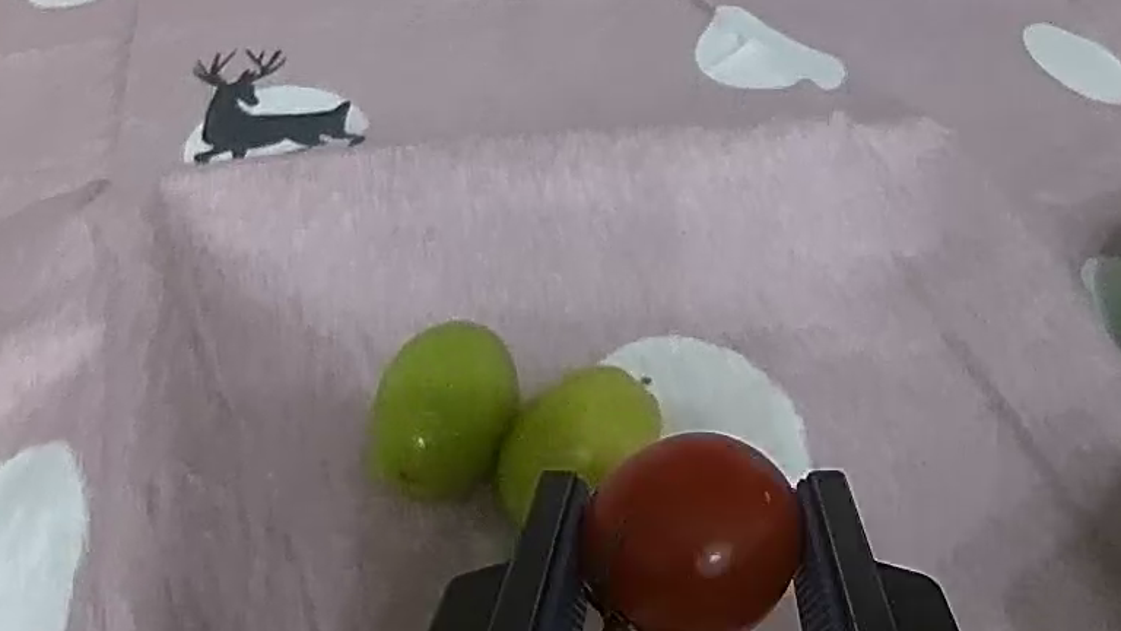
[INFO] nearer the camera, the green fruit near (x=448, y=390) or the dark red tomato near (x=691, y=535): dark red tomato
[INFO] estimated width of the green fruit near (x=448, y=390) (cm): 3.3
